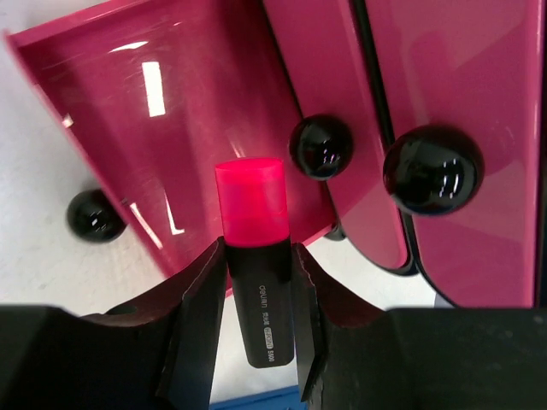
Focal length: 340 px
Query: Do you know how far the fingertips are from the dark round knob near (433,164)?
(A) 12.1 centimetres
(B) 8.0 centimetres
(C) 18.4 centimetres
(D) 27.9 centimetres
Result: (B)
Query: Give the horizontal offset in the image from the fingertips to the pink highlighter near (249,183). I need it in centimetres.
Result: left by 0.2 centimetres
